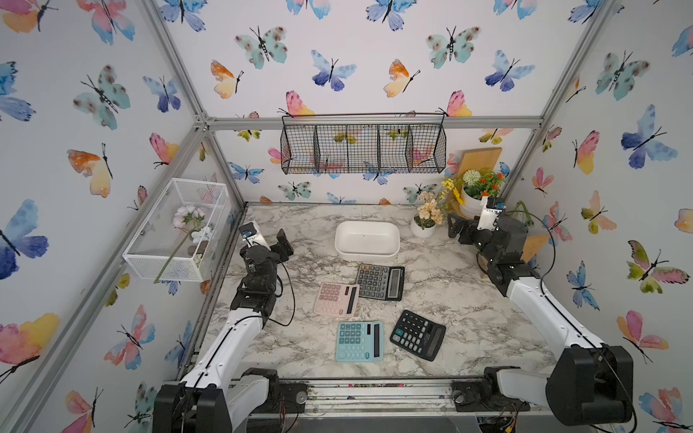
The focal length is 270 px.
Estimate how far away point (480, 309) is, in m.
0.922
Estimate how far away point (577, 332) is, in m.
0.451
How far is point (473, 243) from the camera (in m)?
0.736
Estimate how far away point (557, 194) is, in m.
0.965
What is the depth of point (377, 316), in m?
0.904
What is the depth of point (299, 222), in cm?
117.2
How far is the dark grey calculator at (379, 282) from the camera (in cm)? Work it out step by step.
Endpoints: (355, 280), (403, 283)
Actual span ≈ 17.0 cm
Apparent span = √((403 − 355)² + (283 − 280)²) = 48 px
Distance = focal length × actual span / apparent span = 270 × 17.0 / 48 = 95.6 cm
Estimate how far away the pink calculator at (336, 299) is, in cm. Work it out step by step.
Endpoints: (334, 316), (339, 282)
Actual span ≈ 11.7 cm
Apparent span = √((339 − 334)² + (316 − 282)²) = 34 px
Distance = focal length × actual span / apparent span = 270 × 11.7 / 34 = 92.9 cm
